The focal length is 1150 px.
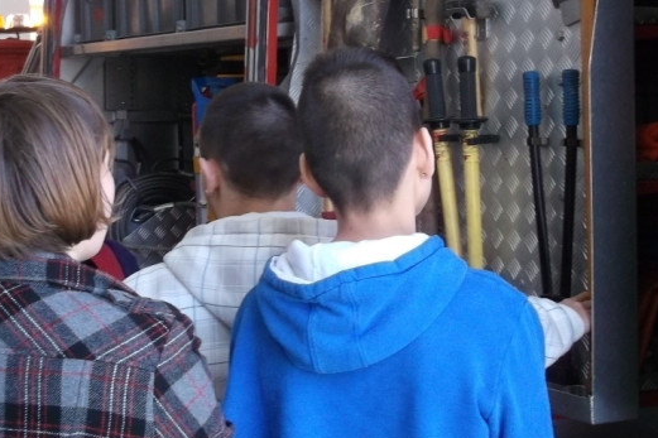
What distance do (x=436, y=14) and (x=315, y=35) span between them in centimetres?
63

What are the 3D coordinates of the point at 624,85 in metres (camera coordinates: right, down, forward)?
(0.64, -0.29, 2.52)

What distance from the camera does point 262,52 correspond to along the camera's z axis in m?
3.66

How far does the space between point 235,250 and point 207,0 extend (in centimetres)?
244

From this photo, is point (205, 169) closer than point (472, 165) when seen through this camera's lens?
Yes

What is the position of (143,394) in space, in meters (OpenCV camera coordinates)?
(-0.22, 0.21, 1.39)

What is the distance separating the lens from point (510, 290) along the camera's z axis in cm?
164

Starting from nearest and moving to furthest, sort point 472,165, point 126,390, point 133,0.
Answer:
point 126,390 < point 472,165 < point 133,0

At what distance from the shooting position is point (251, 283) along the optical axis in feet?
6.72

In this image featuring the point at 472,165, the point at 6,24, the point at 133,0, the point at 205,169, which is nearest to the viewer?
the point at 205,169

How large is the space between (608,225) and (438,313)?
1.05m

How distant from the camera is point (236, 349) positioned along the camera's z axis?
179 centimetres

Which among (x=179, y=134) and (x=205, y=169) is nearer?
(x=205, y=169)

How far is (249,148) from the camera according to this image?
2.11m

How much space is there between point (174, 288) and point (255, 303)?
323 millimetres

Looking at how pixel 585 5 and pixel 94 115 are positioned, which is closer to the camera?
pixel 94 115

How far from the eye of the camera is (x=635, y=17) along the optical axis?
2714mm

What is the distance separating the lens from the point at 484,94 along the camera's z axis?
2.98 meters

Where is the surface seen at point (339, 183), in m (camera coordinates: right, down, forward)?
(0.01, -0.05, 1.68)

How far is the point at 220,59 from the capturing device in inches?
201

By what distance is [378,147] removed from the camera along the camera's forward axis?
167 centimetres

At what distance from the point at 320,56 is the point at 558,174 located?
103cm

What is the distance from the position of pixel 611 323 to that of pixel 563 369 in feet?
0.83
